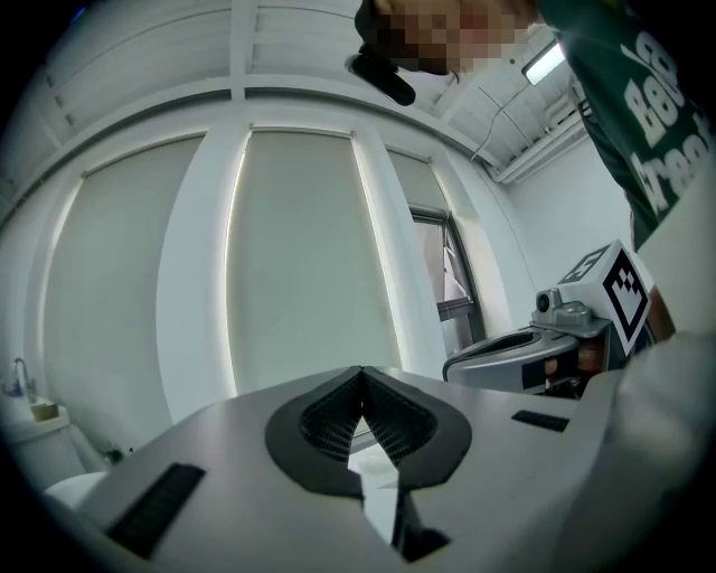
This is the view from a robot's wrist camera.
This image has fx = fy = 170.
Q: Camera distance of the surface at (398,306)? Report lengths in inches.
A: Roughly 31.6 in
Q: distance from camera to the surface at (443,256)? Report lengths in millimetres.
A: Roughly 1418 mm
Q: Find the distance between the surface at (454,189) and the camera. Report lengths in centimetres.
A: Roughly 125.9 cm
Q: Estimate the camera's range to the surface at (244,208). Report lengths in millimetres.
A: Roughly 711 mm
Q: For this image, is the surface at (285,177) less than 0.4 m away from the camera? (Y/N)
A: N
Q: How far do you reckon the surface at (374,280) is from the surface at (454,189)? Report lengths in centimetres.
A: Roughly 119.2 cm
